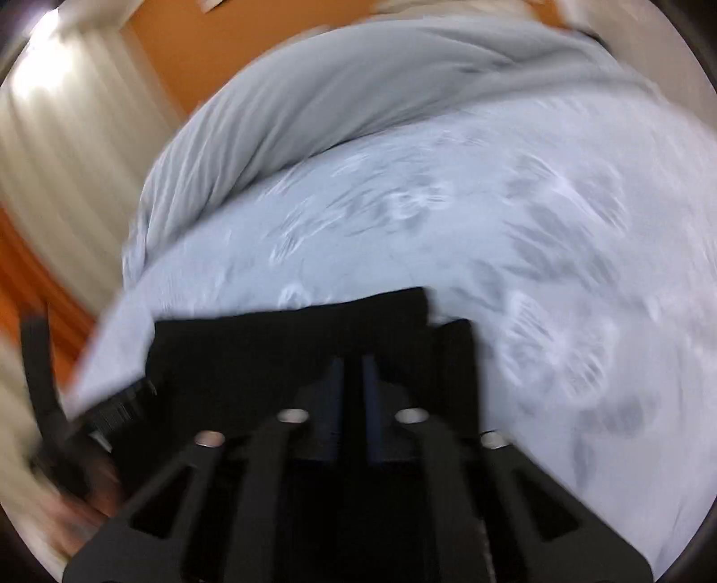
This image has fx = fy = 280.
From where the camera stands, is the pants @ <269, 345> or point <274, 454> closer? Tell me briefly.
Going with point <274, 454>.
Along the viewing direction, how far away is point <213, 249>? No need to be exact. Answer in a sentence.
It's roughly 43 cm from the lens.
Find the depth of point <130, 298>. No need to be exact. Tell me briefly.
Estimated at 55 cm.
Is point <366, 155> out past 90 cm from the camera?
No.
